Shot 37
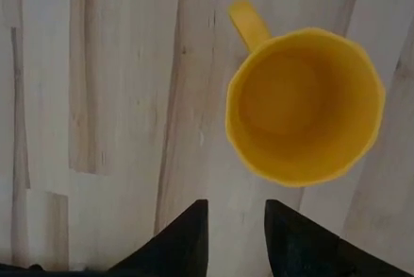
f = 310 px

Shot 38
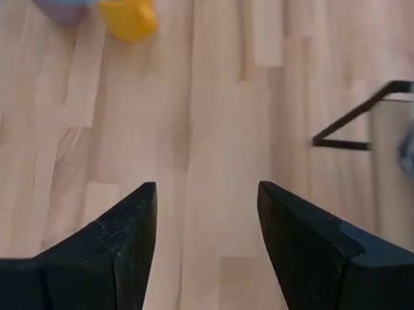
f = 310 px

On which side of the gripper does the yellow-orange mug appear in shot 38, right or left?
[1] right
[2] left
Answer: 2
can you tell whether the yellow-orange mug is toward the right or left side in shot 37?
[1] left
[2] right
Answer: 2
